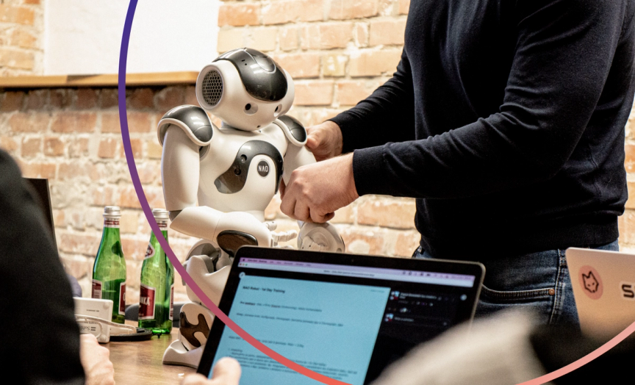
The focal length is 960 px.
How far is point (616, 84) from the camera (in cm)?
150.0
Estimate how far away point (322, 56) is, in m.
2.49
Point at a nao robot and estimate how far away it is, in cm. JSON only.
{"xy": [231, 178], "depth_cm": 156.8}
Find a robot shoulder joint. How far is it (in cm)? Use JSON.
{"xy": [188, 123], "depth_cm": 152.4}
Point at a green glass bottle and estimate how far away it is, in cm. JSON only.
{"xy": [156, 283], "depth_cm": 182.6}
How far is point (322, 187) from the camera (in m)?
1.45
